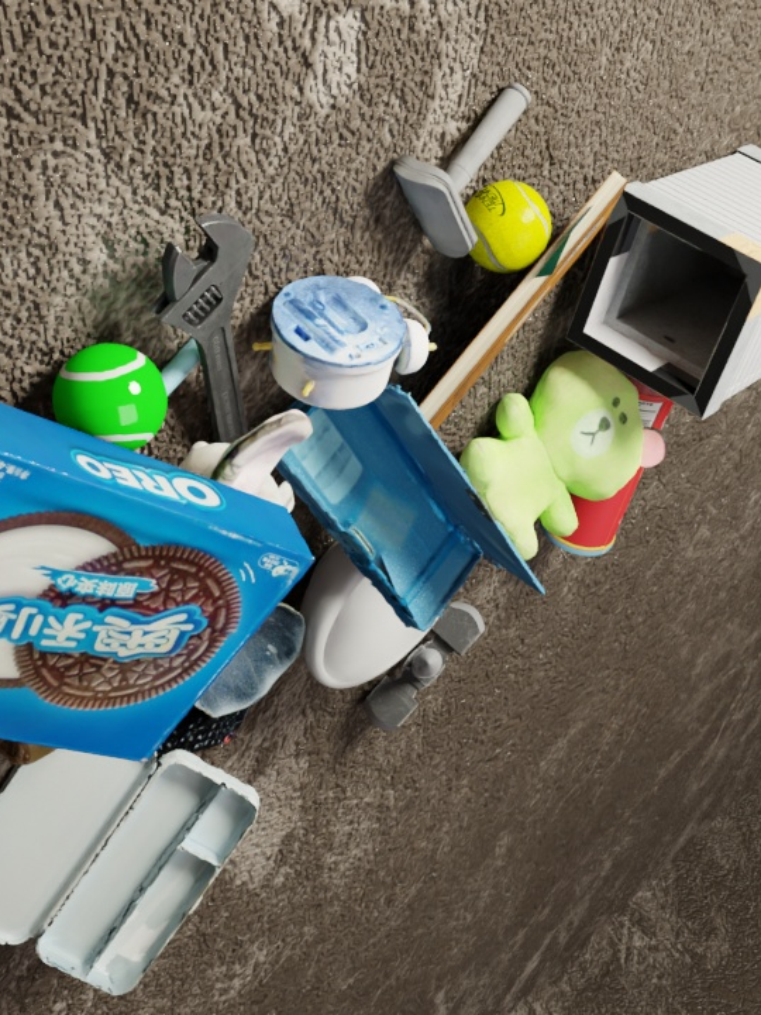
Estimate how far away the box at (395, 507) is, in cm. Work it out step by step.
Edges: (299, 406), (542, 592)
Physical size across the line of sight ~ 22.8 cm
Apparent size = sqrt((542 - 299)**2 + (592 - 406)**2) = 306 px
Focal length ~ 1290 px
Distance from the camera = focal length * physical size / apparent size = 1290 * 22.8 / 306 = 96.1 cm
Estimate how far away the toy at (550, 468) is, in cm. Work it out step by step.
Edges: (482, 501), (638, 392)
Physical size across the line of sight ~ 17.3 cm
Apparent size = sqrt((638 - 482)**2 + (501 - 392)**2) = 190 px
Distance from the camera = focal length * physical size / apparent size = 1290 * 17.3 / 190 = 117.5 cm
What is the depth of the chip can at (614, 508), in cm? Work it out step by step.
Edges: (662, 394), (578, 556)
Physical size across the line of sight ~ 18.1 cm
Apparent size = sqrt((662 - 578)**2 + (556 - 394)**2) = 182 px
Distance from the camera = focal length * physical size / apparent size = 1290 * 18.1 / 182 = 128.3 cm
